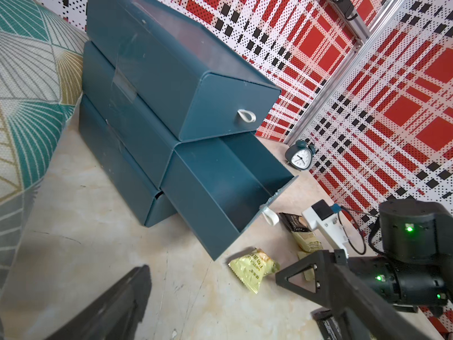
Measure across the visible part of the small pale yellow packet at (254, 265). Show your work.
Real size ≈ 5.7 cm
Edges: (240, 280), (265, 254)
Apparent size = √((265 − 240)² + (280 − 254)²) = 36 px
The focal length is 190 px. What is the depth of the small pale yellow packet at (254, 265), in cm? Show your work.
Distance = focal length × real size / apparent size = 190 × 5.7 / 36 = 30.1 cm
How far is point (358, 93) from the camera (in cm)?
72.0
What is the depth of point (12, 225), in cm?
13.5
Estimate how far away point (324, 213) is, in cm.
32.3
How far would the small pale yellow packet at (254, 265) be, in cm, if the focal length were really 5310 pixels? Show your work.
Distance = focal length × real size / apparent size = 5310 × 5.7 / 36 = 840.8 cm
